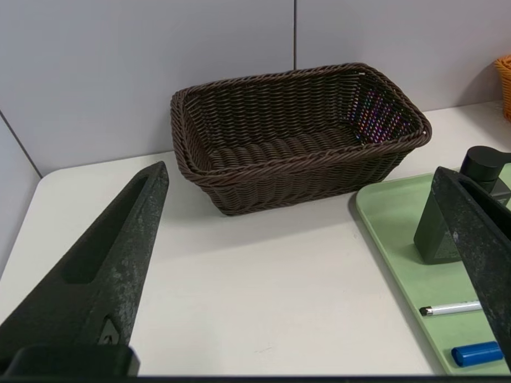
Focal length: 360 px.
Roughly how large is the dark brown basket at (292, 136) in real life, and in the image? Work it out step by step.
Physical size ≈ 29.4 cm
Edges: (176, 157), (420, 112)
Size in the image = √((420 - 176)² + (157 - 112)²) = 248 px
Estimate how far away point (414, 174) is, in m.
0.503
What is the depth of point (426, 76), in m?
0.573
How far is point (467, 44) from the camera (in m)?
0.548
